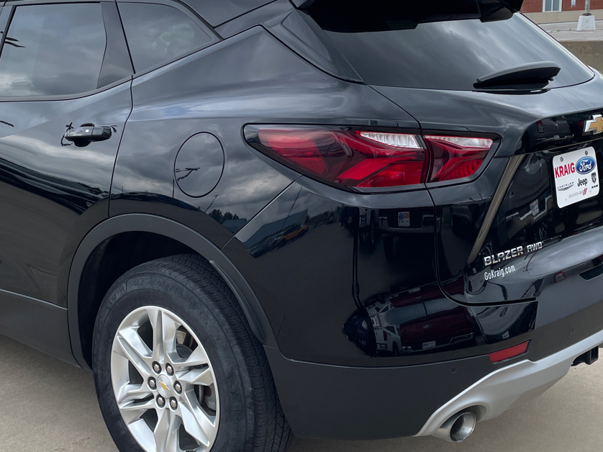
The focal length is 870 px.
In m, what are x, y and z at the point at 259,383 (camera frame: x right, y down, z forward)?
(-0.12, 0.46, 2.53)

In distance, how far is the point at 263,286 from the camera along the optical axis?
2436mm

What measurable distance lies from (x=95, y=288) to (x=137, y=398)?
1.40 feet

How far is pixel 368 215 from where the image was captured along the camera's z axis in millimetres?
2288

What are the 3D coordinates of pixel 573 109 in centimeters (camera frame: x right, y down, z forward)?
(84, -36, 273)

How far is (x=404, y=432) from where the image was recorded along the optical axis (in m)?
2.47

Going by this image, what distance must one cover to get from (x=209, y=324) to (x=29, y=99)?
121cm

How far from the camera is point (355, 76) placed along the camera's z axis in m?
2.44

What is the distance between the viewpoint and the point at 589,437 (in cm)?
336

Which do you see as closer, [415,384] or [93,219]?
[415,384]

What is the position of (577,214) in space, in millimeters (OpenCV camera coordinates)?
(864, -37, 2799)

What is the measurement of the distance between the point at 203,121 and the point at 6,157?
0.96 m

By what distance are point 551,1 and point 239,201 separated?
6473cm

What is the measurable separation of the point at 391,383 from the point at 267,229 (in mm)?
531

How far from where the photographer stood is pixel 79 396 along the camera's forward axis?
3665mm

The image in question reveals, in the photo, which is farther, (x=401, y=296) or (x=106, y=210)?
(x=106, y=210)

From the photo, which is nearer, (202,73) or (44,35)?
(202,73)

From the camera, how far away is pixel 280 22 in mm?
2595

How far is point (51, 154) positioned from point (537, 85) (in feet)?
5.33

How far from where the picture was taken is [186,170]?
2561 millimetres

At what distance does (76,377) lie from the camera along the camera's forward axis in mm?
3889
